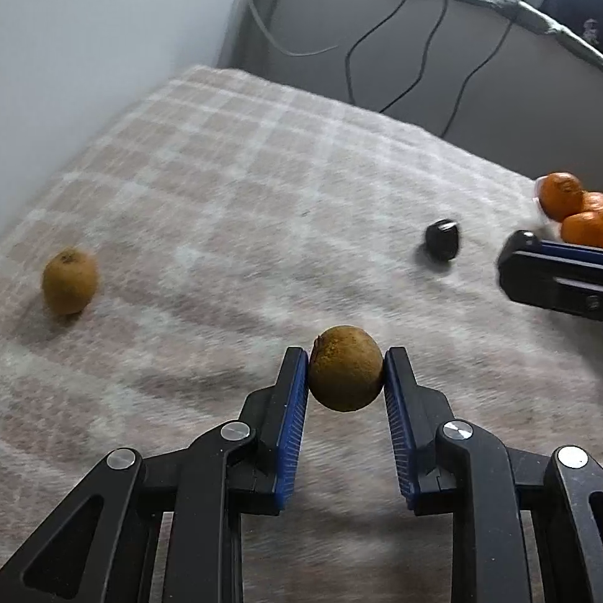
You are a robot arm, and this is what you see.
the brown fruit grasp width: 0.9 in
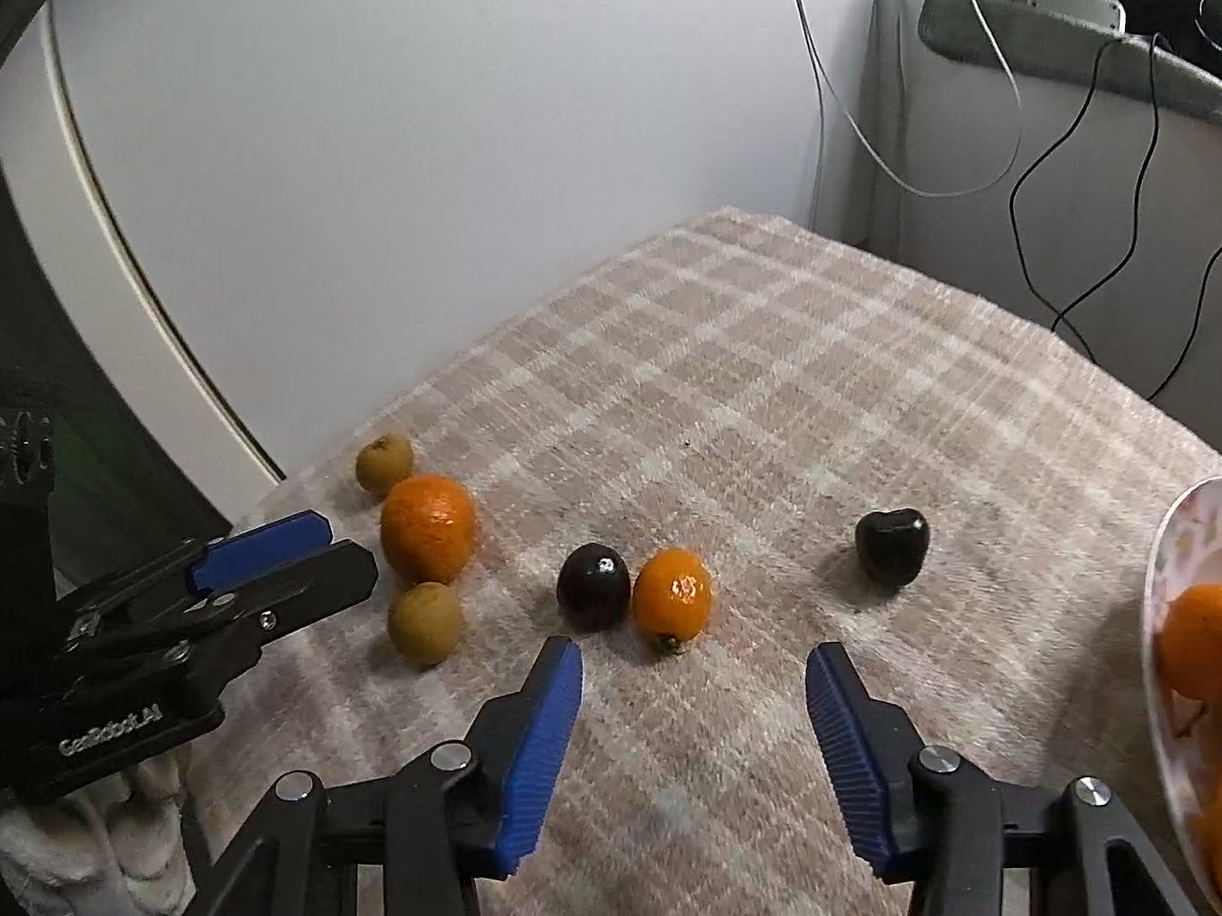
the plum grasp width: 0.9 in
